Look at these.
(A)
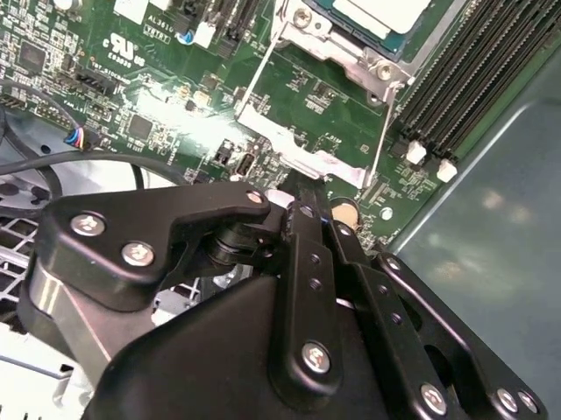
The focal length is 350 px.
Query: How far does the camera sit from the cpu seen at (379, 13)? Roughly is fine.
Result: Around 6 inches.
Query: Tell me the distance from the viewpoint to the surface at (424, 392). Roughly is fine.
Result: It's about 3 inches away.
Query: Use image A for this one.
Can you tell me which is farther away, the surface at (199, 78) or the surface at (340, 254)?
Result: The surface at (199, 78), I'd say.
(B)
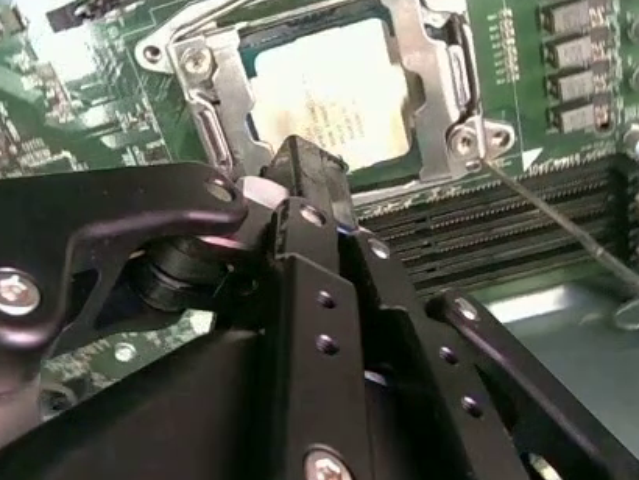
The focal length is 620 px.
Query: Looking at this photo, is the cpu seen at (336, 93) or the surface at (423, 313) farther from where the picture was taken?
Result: The cpu seen at (336, 93), I'd say.
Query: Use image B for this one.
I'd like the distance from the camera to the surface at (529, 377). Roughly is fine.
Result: About 4 inches from the camera.
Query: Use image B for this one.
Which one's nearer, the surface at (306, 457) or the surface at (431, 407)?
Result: Pretty sure it's the surface at (306, 457).
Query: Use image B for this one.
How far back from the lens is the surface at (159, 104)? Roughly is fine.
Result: Its depth is about 7 inches.
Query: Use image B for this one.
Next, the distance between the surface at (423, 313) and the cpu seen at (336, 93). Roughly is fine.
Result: Roughly 4 inches in a straight line.
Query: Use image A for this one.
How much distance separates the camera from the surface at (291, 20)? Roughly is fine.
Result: The camera is 6 inches from the surface at (291, 20).
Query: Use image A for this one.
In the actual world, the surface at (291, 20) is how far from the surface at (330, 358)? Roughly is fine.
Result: They're about 6 inches apart.
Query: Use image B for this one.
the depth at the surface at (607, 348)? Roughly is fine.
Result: Around 8 inches.
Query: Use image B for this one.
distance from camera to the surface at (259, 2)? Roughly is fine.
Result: The depth is 7 inches.
